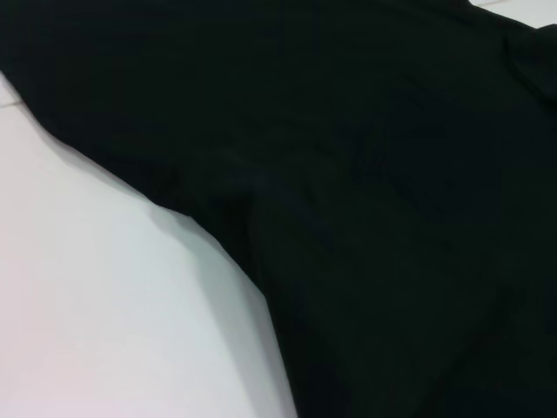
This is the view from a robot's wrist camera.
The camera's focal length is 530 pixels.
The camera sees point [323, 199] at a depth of 32.1 cm.
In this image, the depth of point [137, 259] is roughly 26.2 cm.
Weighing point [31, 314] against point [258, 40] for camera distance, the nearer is point [31, 314].
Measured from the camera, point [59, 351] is 21.8 cm away.
